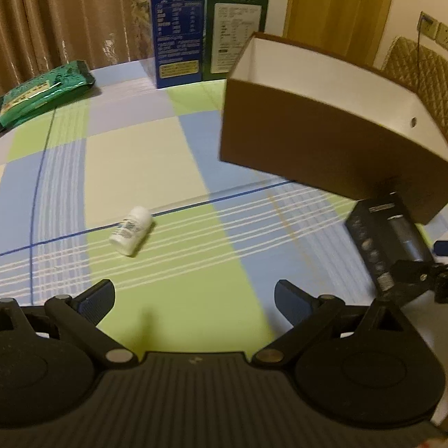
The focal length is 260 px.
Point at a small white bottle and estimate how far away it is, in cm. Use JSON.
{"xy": [131, 230], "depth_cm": 24.1}
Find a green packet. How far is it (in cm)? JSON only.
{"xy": [42, 92], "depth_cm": 36.8}
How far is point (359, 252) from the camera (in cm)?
24.8
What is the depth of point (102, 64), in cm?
115.2
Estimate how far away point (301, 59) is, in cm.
36.8
